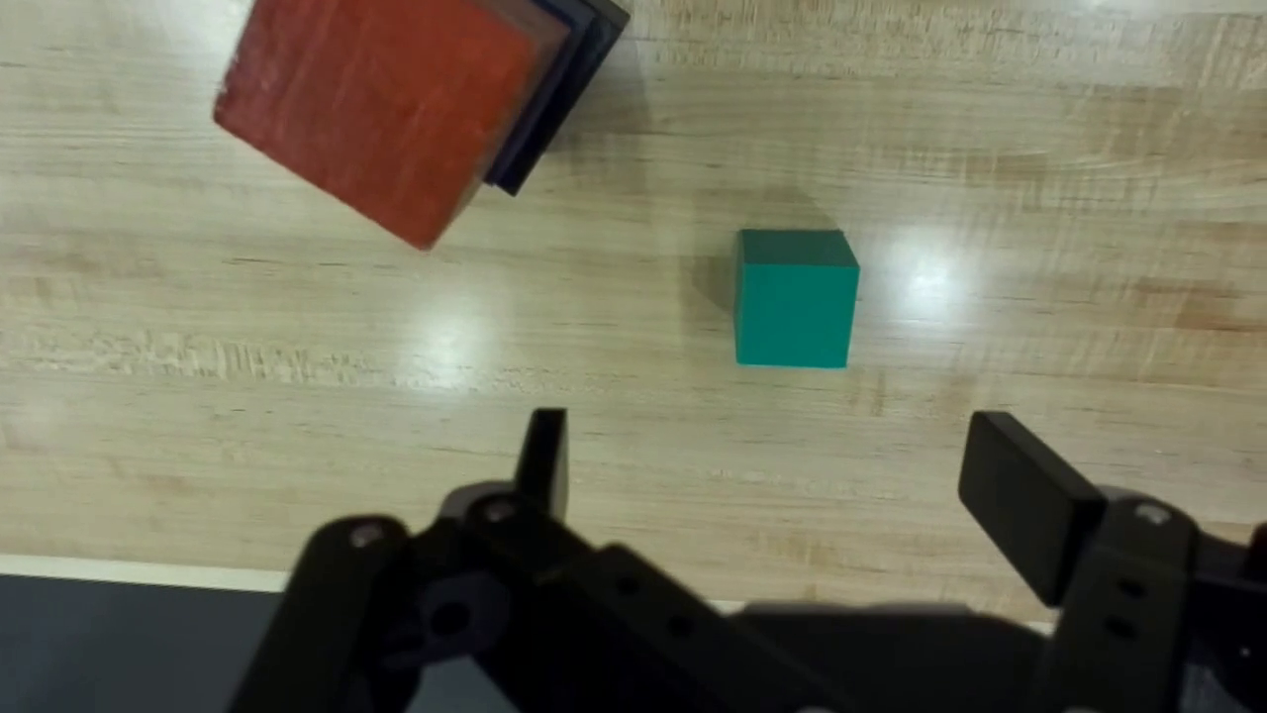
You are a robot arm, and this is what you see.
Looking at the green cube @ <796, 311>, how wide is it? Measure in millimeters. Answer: 46 mm.
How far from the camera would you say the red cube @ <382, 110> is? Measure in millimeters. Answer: 140 mm.
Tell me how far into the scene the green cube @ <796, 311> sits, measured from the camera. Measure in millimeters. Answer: 286 mm.
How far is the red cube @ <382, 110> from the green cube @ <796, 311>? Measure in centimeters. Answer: 18.7 cm.
